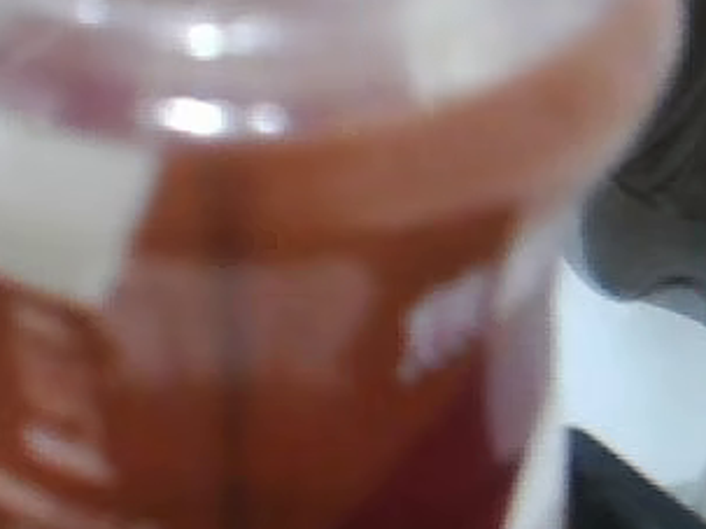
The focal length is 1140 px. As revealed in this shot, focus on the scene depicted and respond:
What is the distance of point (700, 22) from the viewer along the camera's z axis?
199 mm

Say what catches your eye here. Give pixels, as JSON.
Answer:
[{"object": "bottle", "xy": [210, 192]}]

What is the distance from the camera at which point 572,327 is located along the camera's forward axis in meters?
0.210

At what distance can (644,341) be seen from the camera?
0.210 metres

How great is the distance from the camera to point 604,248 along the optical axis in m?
0.223
